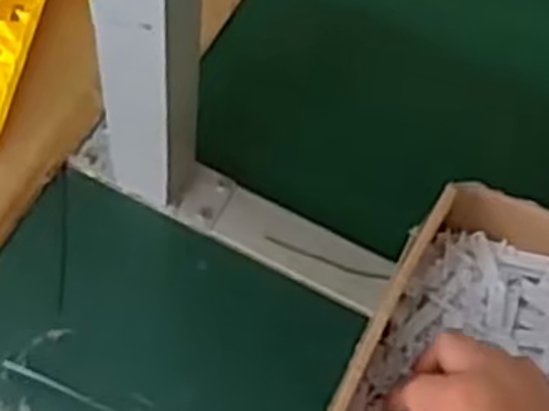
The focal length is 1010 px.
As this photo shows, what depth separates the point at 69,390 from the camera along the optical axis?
0.602 metres

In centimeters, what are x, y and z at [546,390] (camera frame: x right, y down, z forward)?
(12.3, 8.4, 44.9)

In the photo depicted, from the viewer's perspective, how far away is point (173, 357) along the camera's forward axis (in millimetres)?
610

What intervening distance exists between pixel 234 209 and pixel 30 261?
0.437ft

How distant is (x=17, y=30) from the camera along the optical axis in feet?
2.222

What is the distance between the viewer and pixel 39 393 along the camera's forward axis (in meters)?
0.599

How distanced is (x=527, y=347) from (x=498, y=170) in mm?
449

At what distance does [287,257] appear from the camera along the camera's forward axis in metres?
0.649

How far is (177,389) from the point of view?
602mm

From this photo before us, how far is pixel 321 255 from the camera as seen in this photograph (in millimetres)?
652

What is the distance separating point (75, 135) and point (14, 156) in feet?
0.138

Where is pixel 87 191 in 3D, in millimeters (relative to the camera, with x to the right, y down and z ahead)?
(-120, -9, 652)

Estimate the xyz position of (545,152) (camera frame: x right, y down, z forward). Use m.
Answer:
(0.250, -0.049, 0.928)

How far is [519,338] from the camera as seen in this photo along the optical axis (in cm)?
52.6

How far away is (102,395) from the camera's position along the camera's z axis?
60.1 centimetres
